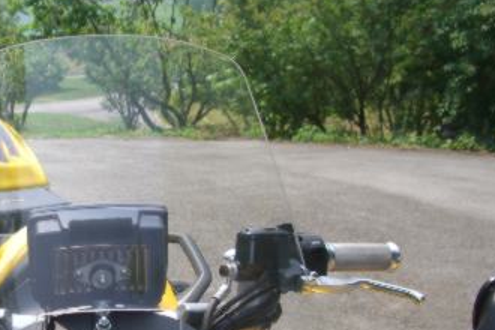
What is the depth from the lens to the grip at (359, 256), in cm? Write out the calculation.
Opposite edges: (328, 256), (401, 256)
Physical span across the view ≈ 9.8 cm
Apparent span = 401 − 328 = 73 px
Focal length ≈ 1050 px
Depth = focal length × physical span / apparent span = 1050 × 9.8 / 73 = 141.0 cm
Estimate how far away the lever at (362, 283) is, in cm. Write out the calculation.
Opposite edges: (302, 284), (424, 294)
Physical span across the view ≈ 15.9 cm
Apparent span = √((424 − 302)² + (294 − 284)²) = 122 px
Depth = focal length × physical span / apparent span = 1050 × 15.9 / 122 = 136.8 cm
